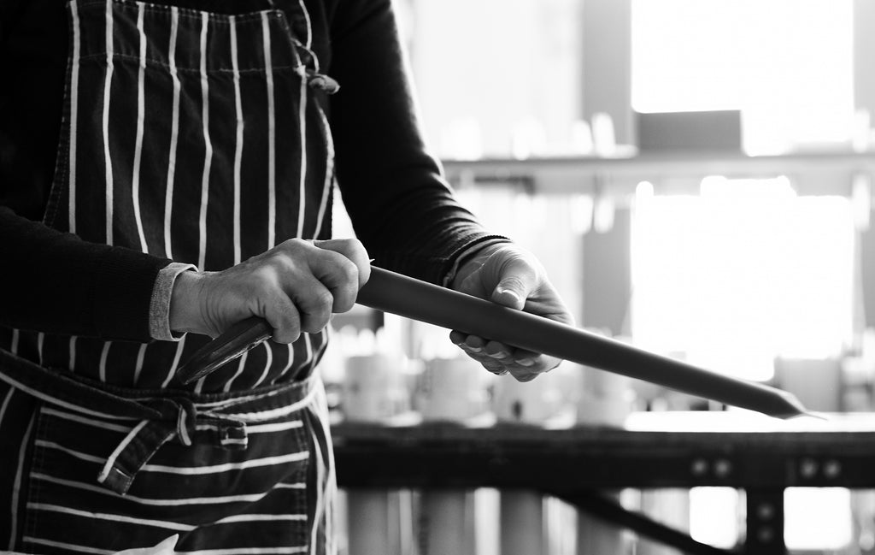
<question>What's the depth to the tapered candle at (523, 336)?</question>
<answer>The camera is separated from the tapered candle at (523, 336) by 49.6 inches.</answer>
